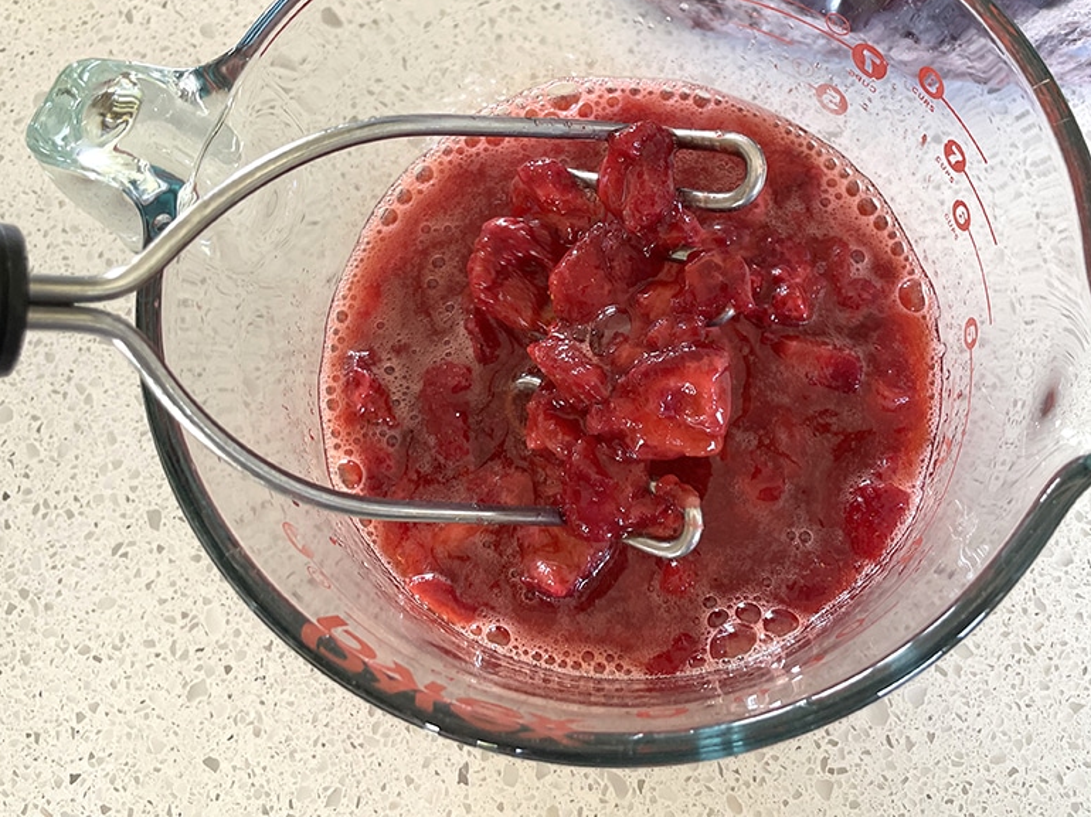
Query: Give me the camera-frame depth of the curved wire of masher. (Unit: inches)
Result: It's 14.1 inches away.
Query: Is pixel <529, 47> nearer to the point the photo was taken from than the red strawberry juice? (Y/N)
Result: N.
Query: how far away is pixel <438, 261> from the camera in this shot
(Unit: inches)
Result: 17.0 inches from the camera.
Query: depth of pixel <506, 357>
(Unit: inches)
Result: That's 16.5 inches.
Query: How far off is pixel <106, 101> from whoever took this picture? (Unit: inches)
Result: That's 15.0 inches.
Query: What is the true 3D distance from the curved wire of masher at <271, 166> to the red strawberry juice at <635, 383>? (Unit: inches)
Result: About 3.5 inches apart.
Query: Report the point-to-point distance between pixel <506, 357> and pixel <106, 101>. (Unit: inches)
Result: I get 4.1 inches.
